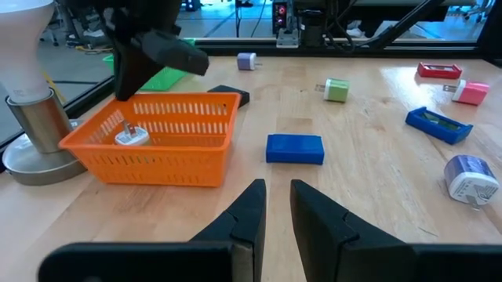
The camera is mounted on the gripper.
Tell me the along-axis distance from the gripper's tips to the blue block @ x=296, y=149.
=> 6.3 inches.
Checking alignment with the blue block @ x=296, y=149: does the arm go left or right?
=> Right.
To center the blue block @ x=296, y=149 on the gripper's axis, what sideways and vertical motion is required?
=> Right: 1.4 inches, then down: 1.7 inches.
